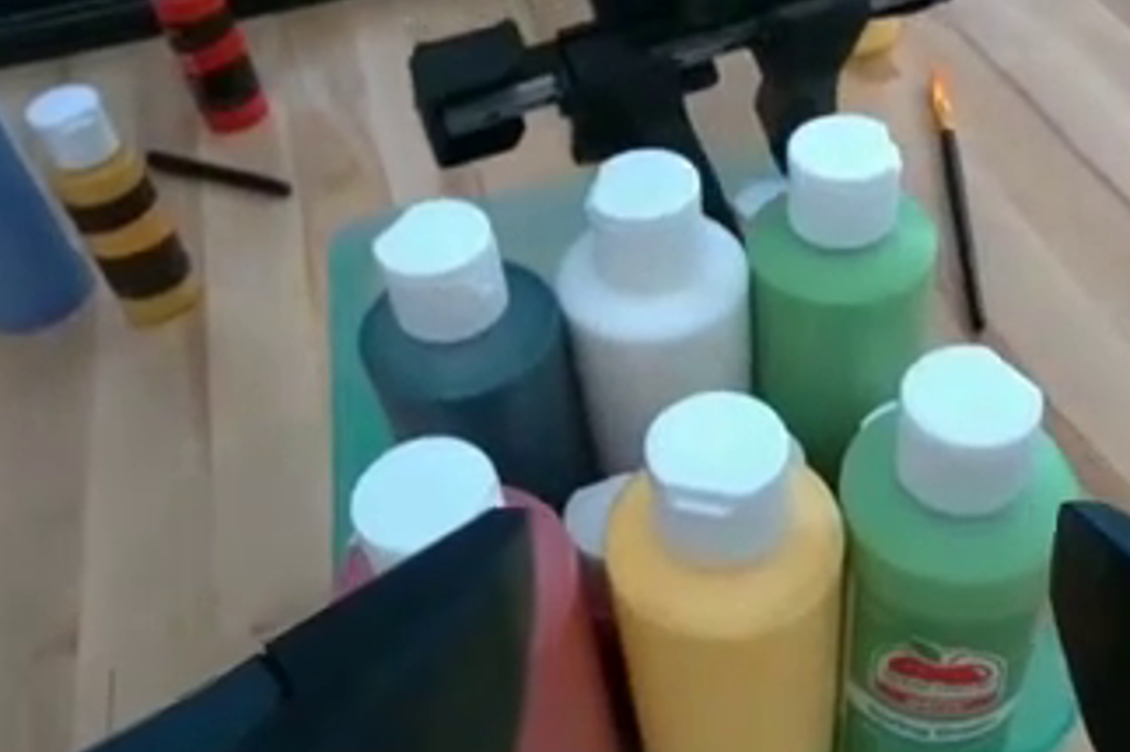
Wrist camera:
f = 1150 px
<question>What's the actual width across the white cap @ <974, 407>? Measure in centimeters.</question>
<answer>2.5</answer>
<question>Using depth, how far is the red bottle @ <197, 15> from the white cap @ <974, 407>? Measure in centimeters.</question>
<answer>46.5</answer>
